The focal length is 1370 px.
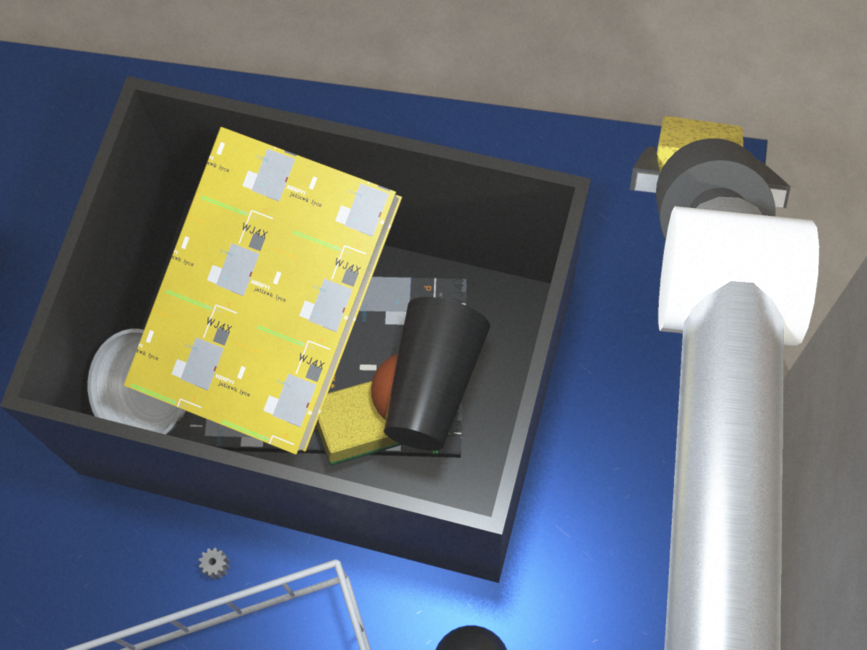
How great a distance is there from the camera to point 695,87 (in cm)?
222.9

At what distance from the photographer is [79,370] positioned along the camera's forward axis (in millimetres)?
1177

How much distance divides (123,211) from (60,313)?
127mm

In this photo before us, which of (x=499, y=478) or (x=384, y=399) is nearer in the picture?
(x=384, y=399)

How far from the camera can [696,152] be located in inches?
39.02

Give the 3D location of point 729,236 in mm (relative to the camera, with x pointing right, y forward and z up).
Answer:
(180, 833, 54)

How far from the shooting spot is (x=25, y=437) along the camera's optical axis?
1279 millimetres

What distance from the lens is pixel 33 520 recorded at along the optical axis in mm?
1252

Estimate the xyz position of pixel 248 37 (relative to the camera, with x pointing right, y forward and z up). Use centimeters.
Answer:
(-30.9, 229.1, 48.1)

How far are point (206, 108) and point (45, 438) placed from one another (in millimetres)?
307

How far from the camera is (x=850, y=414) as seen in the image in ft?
5.127

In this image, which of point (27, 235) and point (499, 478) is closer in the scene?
point (499, 478)

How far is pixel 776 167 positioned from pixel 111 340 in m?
1.331

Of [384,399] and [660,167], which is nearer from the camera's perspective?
[660,167]

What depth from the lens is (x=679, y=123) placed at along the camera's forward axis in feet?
3.769

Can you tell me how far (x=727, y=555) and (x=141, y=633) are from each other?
65.4 cm

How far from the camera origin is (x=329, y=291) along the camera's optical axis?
1074 mm

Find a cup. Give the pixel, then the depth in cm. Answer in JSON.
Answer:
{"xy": [433, 370], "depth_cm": 110.2}
